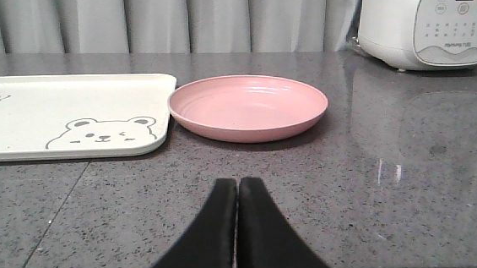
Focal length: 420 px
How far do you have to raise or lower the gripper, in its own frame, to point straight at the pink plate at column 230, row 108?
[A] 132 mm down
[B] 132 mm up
A
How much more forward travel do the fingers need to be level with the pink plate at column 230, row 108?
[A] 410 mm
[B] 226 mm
A
